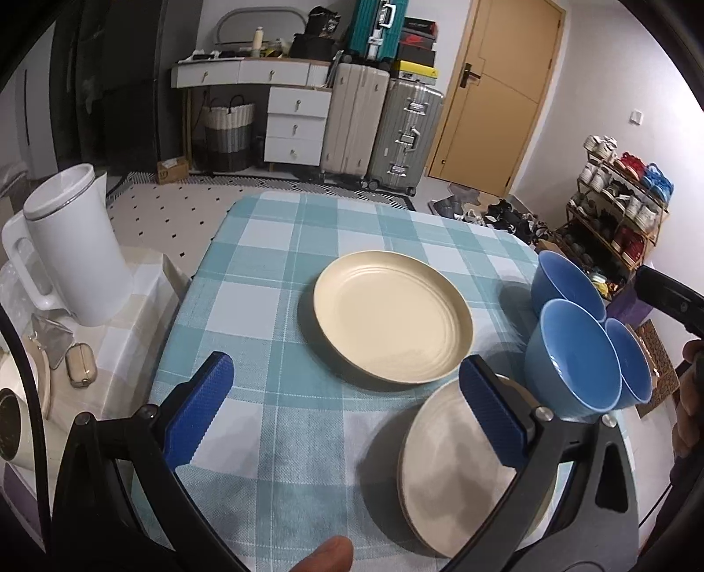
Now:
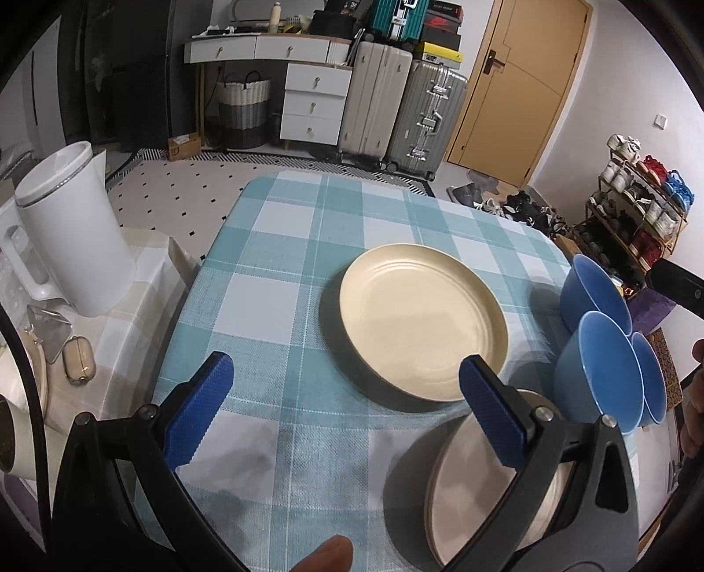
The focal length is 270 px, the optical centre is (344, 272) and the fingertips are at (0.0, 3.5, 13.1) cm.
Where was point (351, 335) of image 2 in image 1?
[325, 331]
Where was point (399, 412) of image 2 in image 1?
[370, 392]
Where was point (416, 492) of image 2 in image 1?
[389, 468]
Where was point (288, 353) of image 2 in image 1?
[270, 347]
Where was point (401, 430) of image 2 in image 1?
[374, 411]
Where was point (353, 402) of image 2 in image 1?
[328, 387]
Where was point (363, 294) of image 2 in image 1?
[336, 295]
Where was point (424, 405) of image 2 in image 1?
[394, 386]
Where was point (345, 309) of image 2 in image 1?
[319, 309]
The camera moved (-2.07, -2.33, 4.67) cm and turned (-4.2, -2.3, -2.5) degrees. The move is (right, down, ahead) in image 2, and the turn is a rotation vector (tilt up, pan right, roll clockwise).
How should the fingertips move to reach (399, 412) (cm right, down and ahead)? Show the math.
Match in image 1: (370, 392)
Lens distortion: too large to triangulate
Depth by eye ≈ 24.9 cm
Right of the camera ≈ 5.7 cm
Down from the camera ≈ 14.4 cm
From the fingertips = (right, down, depth) − fingertips = (5.7, 14.4, 24.9) − (0.0, 3.5, 13.1) = (5.7, 10.9, 11.8) cm
Between the fingers? no
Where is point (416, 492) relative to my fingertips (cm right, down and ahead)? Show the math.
Match in image 1: (389, 468)
Lens distortion: too large to triangulate
Depth by eye ≈ 18.9 cm
Right of the camera ≈ 7.1 cm
Down from the camera ≈ 21.3 cm
From the fingertips = (right, down, depth) − fingertips = (7.1, 21.3, 18.9) − (0.0, 3.5, 13.1) = (7.1, 17.8, 5.8) cm
Between the fingers? no
